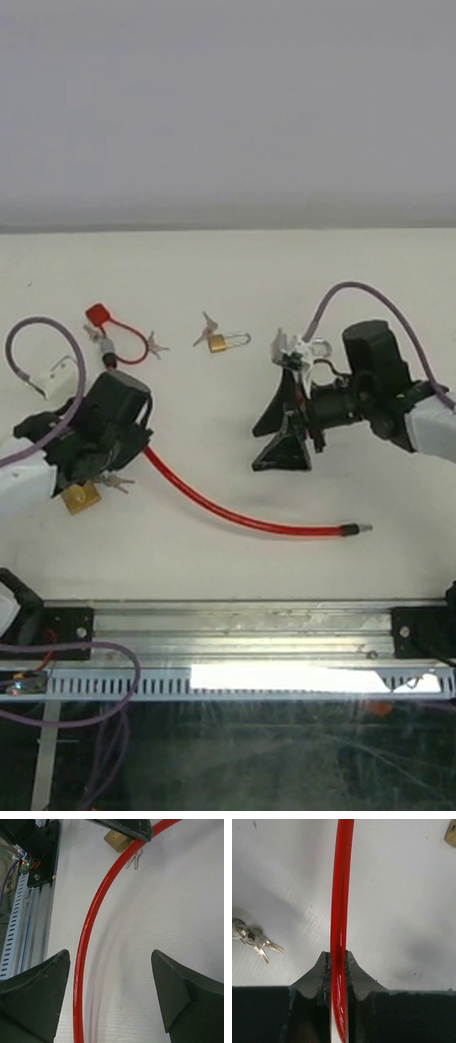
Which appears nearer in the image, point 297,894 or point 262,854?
point 262,854

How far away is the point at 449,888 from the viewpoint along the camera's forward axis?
293 mm

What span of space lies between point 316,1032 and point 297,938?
0.476 ft

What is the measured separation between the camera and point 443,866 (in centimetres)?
27.3

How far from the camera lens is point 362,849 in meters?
0.209

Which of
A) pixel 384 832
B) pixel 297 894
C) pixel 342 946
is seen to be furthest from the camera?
pixel 384 832

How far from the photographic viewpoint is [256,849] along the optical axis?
16.3cm

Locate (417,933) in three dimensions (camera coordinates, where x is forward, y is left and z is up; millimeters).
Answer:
(289, -114, -5)

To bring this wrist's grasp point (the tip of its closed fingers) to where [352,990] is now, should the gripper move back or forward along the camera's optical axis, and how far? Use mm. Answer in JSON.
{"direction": "back", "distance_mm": 79}

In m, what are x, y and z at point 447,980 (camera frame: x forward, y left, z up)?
(0.368, -0.208, -0.099)

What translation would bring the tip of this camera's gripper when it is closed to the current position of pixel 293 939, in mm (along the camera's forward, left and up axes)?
(52, 52, 10)

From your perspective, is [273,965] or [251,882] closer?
[251,882]

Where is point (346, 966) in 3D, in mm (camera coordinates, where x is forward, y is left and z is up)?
(108, -2, -21)

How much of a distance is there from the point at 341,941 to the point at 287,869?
9.6 cm

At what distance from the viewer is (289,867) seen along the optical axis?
179mm

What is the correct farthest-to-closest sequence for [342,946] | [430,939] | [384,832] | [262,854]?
1. [430,939]
2. [384,832]
3. [262,854]
4. [342,946]

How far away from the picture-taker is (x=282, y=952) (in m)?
0.200

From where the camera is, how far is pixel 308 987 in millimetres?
76

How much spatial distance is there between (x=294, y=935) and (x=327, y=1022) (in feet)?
0.415

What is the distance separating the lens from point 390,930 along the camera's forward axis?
262 millimetres

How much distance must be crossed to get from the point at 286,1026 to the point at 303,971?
18.8cm

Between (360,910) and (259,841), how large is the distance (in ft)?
0.427

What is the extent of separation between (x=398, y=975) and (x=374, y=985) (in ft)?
0.771

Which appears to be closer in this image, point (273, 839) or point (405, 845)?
point (273, 839)

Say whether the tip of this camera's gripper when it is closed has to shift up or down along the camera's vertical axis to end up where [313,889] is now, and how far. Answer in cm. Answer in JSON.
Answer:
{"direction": "up", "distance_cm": 6.4}

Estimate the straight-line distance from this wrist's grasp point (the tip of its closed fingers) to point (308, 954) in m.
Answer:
0.076

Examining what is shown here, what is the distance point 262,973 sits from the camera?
196 mm
